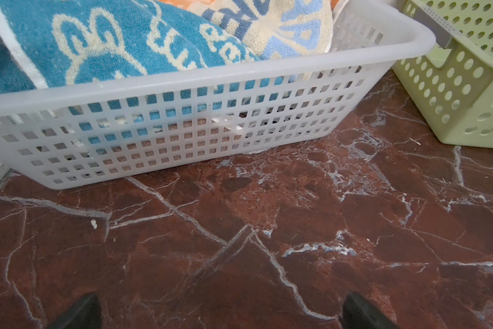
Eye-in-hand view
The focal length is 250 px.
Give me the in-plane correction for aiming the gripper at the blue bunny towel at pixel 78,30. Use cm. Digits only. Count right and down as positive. (-8.1, -9.0)
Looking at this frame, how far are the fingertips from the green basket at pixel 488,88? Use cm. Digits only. 28.1
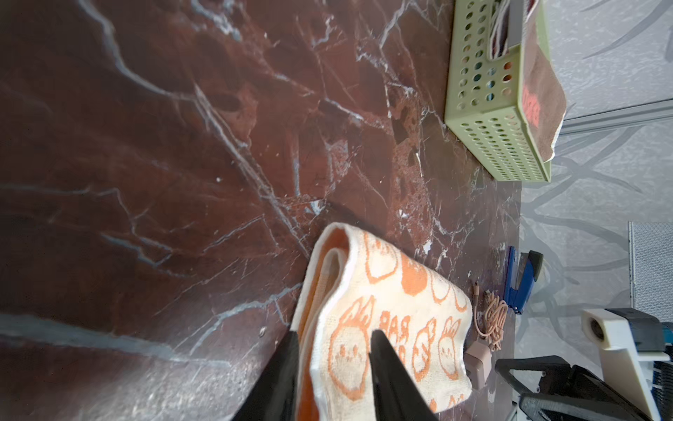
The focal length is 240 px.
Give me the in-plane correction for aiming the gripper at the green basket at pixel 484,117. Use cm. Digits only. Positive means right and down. (17.9, -5.4)
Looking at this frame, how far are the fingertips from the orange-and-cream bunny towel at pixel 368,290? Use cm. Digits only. 7.7
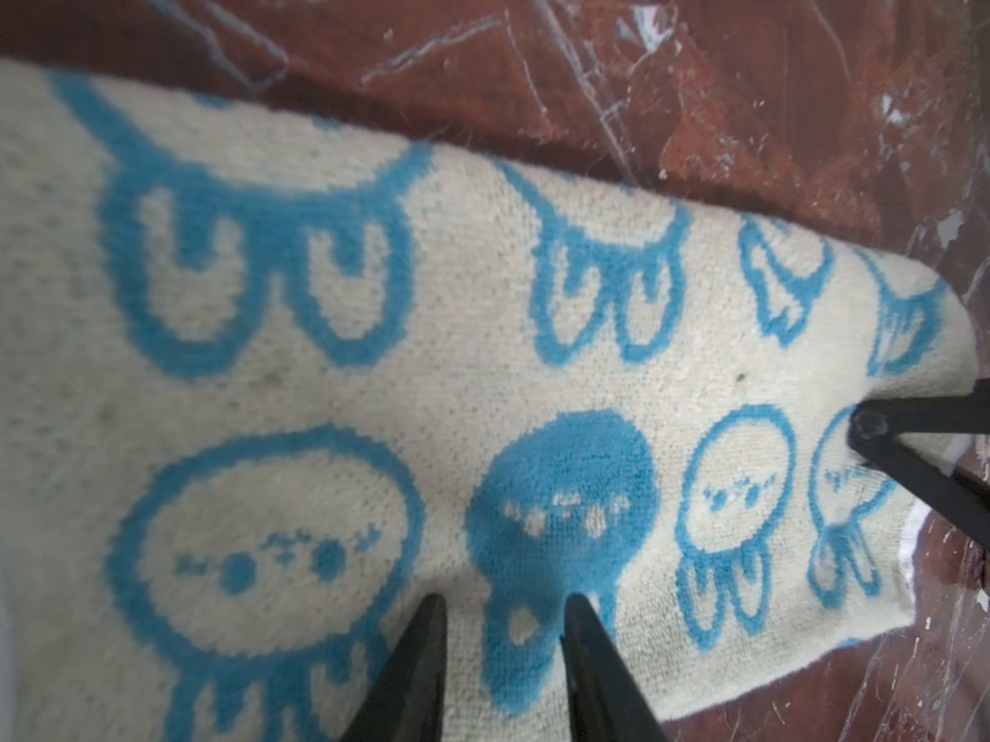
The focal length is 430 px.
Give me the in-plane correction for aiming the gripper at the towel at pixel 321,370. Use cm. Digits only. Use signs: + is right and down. (-3.3, -5.4)
